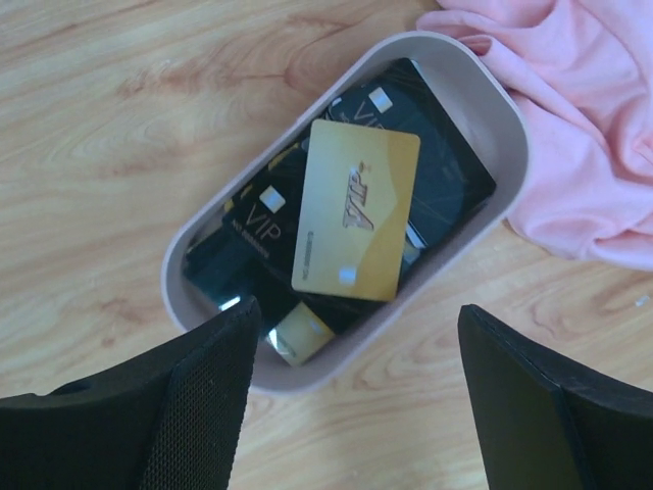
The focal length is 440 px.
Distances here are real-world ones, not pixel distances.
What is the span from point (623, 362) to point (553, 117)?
165 millimetres

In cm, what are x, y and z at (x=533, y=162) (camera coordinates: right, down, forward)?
(10.0, -4.0, 20.5)

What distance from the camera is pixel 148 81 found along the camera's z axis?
24.0 centimetres

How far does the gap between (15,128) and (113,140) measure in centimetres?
4.9

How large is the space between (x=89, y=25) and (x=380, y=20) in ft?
0.498

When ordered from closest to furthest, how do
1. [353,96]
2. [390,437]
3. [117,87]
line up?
[353,96]
[117,87]
[390,437]

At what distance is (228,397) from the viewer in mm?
115

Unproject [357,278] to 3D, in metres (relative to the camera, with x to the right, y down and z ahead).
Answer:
(0.016, 0.017, 0.227)

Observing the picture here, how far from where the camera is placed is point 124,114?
242 millimetres

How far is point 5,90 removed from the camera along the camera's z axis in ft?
0.788

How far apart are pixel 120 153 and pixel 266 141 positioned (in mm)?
78

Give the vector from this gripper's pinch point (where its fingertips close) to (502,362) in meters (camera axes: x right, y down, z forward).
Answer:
(0.029, 0.007, -0.051)

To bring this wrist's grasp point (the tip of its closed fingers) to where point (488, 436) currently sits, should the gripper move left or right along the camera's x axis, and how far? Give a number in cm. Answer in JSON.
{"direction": "right", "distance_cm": 3.0}

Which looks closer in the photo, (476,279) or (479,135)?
(479,135)

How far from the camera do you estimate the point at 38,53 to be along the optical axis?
238mm

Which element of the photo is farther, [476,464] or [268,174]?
[476,464]

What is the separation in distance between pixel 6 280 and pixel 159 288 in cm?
8.1

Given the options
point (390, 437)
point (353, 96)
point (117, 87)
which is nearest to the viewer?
point (353, 96)

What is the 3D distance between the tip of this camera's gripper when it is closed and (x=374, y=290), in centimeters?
8.0

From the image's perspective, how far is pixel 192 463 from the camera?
0.092 meters

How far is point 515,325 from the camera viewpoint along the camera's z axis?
26.0cm

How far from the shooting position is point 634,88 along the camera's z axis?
0.672ft

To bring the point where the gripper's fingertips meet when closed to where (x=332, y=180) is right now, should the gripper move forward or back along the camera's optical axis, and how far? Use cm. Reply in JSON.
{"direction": "forward", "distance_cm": 7.2}

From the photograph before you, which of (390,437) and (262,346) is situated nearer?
(262,346)

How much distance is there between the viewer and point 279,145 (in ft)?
0.709

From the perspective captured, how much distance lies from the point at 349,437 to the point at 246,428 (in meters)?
0.062

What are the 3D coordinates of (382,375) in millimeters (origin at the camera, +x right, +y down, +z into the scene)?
(34, 78, 262)
